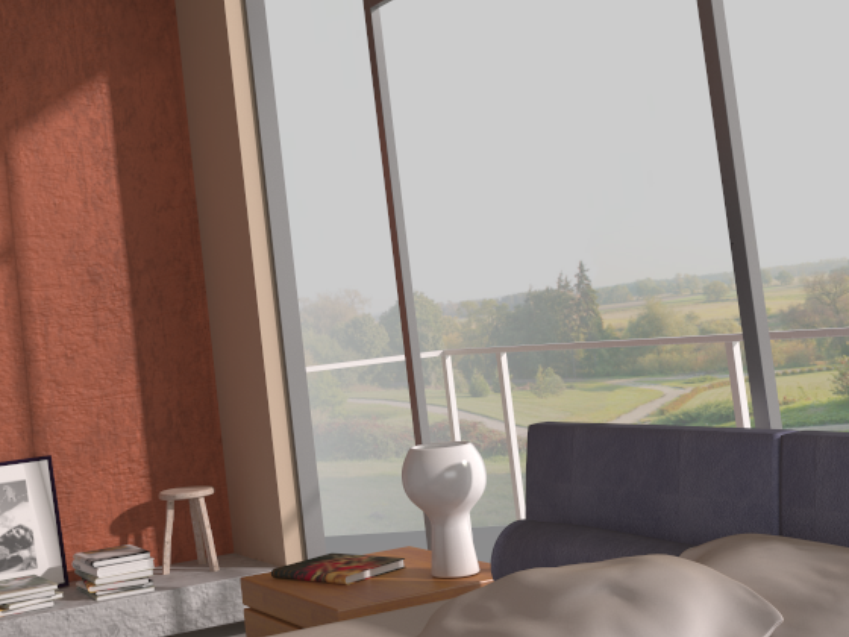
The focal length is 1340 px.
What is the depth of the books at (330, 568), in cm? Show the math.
Edge pixels: (274, 568), (402, 568)
Actual size ~ 35.6 cm
Apparent size = 402 - 274 = 128 px
Depth = focal length * actual size / apparent size = 1340 * 35.6 / 128 = 372.7 cm
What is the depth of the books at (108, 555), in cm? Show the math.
Edge pixels: (73, 559), (150, 554)
Actual size ~ 31.8 cm
Apparent size = sqrt((150 - 73)**2 + (559 - 554)**2) = 77 px
Depth = focal length * actual size / apparent size = 1340 * 31.8 / 77 = 553.4 cm
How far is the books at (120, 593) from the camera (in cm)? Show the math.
Edge pixels: (87, 595), (155, 589)
Actual size ~ 27.9 cm
Apparent size = sqrt((155 - 87)**2 + (595 - 589)**2) = 68 px
Depth = focal length * actual size / apparent size = 1340 * 27.9 / 68 = 549.8 cm
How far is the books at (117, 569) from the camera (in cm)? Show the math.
Edge pixels: (73, 567), (154, 563)
Actual size ~ 33.1 cm
Apparent size = sqrt((154 - 73)**2 + (567 - 563)**2) = 81 px
Depth = focal length * actual size / apparent size = 1340 * 33.1 / 81 = 547.6 cm
